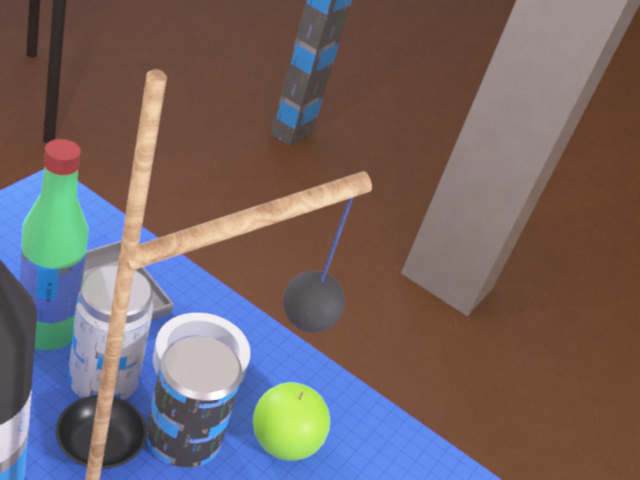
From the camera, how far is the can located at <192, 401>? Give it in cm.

80.2 cm.

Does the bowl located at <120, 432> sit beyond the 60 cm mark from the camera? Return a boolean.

True

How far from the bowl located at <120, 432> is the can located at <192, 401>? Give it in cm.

11.6 cm.

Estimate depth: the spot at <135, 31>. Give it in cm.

270.7 cm.

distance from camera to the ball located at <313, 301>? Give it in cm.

64.1 cm.

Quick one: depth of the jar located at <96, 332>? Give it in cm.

83.0 cm.

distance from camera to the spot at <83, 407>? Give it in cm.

87.5 cm.

